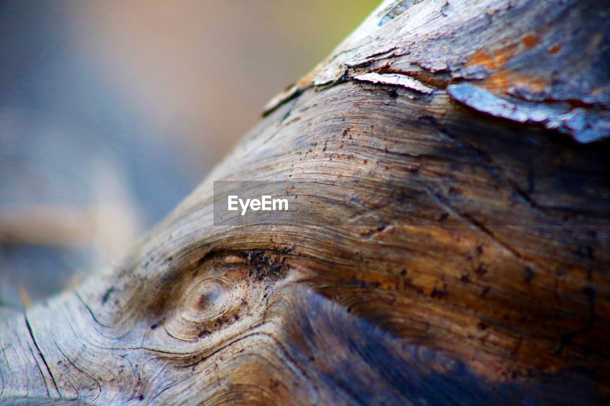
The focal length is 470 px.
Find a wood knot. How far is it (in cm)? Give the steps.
Position in the image: (208, 300)
Edge pixels: (182, 317), (232, 285)
Span in pixels = √((232 - 182)² + (317 - 285)²) = 59 px
True span ≈ 2.0 cm
Distance from the camera = focal length × true span / span in pixels = 470 × 2.0 / 59 = 15.9 cm
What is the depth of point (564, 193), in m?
0.12
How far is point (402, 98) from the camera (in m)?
0.14
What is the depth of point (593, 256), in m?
0.12
